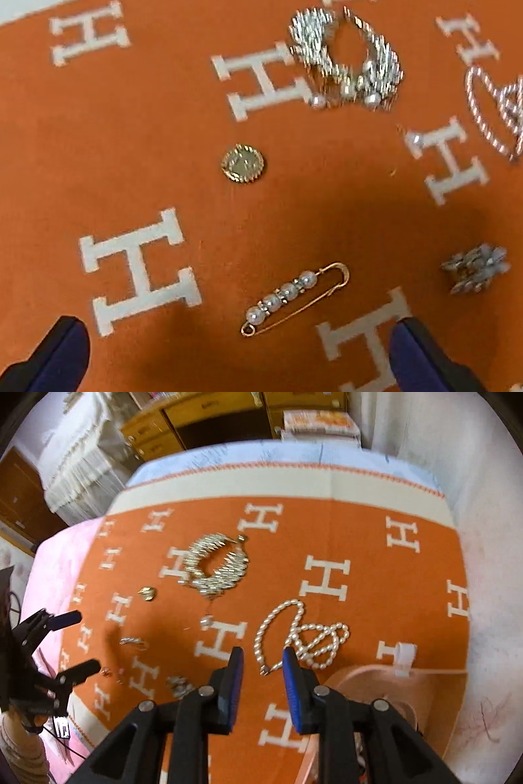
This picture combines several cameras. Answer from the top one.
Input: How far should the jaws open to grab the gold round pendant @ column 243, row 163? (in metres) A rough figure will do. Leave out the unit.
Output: 0.02
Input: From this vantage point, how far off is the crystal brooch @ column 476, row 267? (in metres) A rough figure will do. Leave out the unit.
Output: 0.17
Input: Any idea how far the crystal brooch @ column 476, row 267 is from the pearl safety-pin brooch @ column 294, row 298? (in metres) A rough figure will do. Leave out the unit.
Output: 0.09
